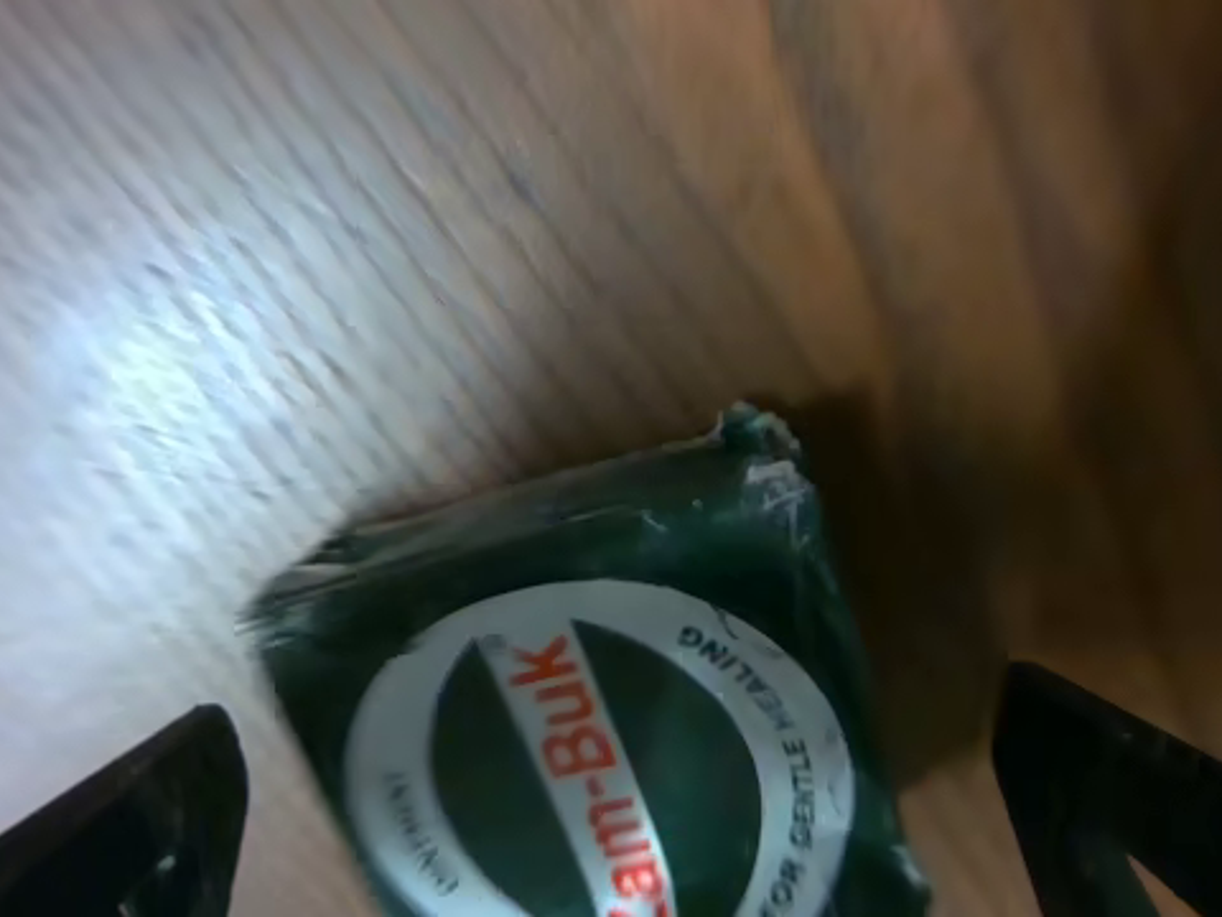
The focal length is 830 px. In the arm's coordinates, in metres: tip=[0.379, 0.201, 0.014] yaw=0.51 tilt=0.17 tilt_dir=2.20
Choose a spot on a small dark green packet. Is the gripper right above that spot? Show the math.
Small dark green packet: pixel (563, 661)
Going straight down, the gripper lands at: (591, 758)
Error right in the picture ≈ -0.003 m
Error up in the picture ≈ 0.017 m
Picture right, in the arm's axes = (cos(yaw), sin(yaw)) = (cos(0.51), sin(0.51)) = (0.873, 0.488)
Picture up, in the arm's axes = (-sin(yaw), cos(yaw)) = (-0.488, 0.873)
Move = error right × picture right + error up × picture up = -0.003 × (0.873, 0.488) + 0.017 × (-0.488, 0.873) = (-0.011, 0.013) m
New position = tip + move = (0.379, 0.201) + (-0.011, 0.013) = (0.368, 0.214) m
Distance to move = √((-0.011)² + 0.013²) = 0.017 m
Lined up (within 0.02 m)? 0.017 < 0.02, so yes
